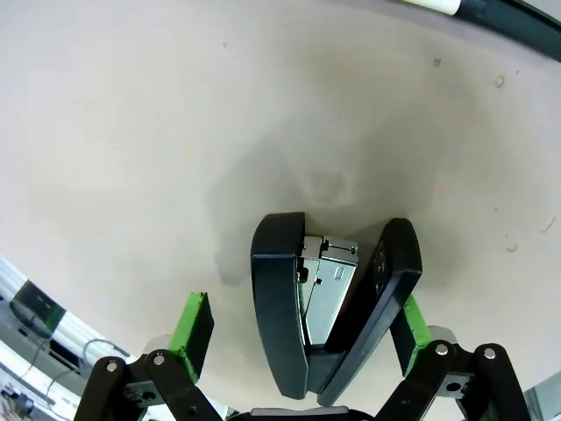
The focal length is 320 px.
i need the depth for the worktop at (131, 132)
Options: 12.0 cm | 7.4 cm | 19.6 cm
12.0 cm
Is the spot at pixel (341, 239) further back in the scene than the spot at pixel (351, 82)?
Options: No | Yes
Yes
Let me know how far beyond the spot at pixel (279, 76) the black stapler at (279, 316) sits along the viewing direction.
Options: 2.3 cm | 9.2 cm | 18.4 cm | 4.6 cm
2.3 cm
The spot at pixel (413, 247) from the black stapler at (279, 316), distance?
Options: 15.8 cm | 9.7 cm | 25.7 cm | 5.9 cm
5.9 cm
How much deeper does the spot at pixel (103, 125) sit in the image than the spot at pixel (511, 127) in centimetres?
2.1 cm
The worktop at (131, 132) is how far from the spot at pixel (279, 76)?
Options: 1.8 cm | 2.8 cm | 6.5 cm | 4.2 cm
6.5 cm
